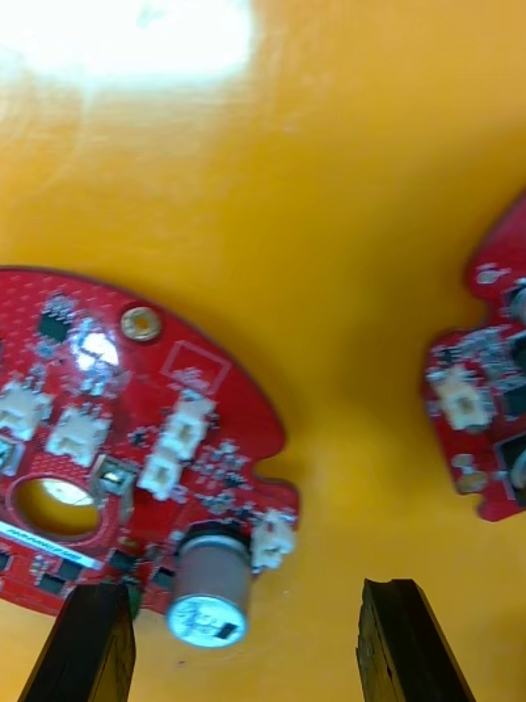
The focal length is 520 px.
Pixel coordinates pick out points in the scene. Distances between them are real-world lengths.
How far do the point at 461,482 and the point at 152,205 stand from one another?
0.083 meters

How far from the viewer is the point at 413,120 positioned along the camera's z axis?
3.52 inches

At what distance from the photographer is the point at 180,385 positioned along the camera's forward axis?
3.98 inches

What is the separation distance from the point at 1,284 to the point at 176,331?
34 millimetres

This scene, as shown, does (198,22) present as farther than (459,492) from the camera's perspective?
No

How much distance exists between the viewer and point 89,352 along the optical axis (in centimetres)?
9.9

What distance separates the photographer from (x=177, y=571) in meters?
0.107

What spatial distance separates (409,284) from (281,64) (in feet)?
0.148

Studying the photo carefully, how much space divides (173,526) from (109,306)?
51 millimetres

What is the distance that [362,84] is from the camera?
0.287 feet

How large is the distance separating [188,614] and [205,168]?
8.5 centimetres

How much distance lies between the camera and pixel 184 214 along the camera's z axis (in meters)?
0.094

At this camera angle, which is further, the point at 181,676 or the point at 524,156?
the point at 181,676

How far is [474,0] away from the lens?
84 millimetres

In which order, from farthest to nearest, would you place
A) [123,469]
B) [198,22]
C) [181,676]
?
[181,676] > [123,469] > [198,22]

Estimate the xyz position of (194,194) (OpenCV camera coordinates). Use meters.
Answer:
(-0.012, -0.028, 0.093)

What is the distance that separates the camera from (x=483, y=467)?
10.6 cm

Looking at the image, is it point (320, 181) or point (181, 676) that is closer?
point (320, 181)

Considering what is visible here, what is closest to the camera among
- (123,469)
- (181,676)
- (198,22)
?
(198,22)

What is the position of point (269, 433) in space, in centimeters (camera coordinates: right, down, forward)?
(0.1, 1.7, 10.6)

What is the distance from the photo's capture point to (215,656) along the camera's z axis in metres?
0.133

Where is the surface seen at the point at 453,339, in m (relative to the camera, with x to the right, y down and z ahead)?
(0.033, -0.002, 0.091)

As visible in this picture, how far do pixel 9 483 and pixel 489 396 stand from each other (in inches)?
3.91
